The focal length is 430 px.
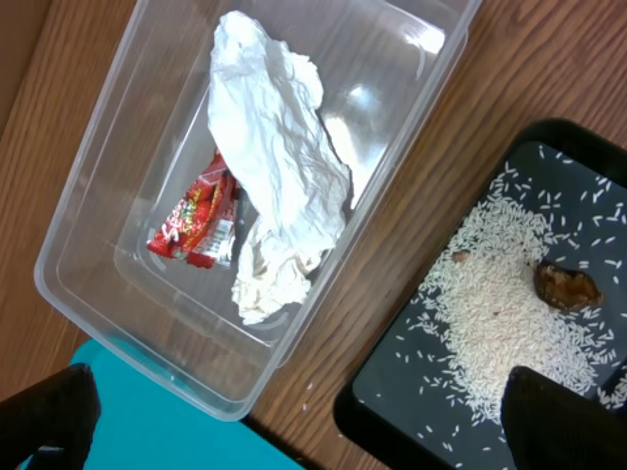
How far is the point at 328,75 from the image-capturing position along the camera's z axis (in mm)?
337

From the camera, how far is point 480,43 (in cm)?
31.2

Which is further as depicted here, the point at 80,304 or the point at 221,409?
the point at 80,304

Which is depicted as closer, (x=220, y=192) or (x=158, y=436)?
(x=220, y=192)

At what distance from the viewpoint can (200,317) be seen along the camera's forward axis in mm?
383

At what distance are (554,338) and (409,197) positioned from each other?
14.9cm

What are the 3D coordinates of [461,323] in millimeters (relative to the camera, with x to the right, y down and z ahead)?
(114, 68, 332)

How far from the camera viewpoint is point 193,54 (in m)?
0.340

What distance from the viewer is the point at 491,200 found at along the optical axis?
1.046 ft

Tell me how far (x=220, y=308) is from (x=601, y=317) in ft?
0.979

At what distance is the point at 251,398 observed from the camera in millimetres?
268

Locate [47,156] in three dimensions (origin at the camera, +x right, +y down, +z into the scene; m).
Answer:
(-0.263, -0.078, 0.406)

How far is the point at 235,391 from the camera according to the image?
385 millimetres

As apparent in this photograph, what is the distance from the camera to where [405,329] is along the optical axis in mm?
344

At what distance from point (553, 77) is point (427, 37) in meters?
0.093

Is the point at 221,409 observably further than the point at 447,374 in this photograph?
No

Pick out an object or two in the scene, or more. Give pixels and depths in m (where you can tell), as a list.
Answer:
- clear tub (93, 248)
- black tray (408, 391): 0.348 m
- napkin (274, 156): 0.290 m

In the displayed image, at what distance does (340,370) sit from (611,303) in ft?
0.683
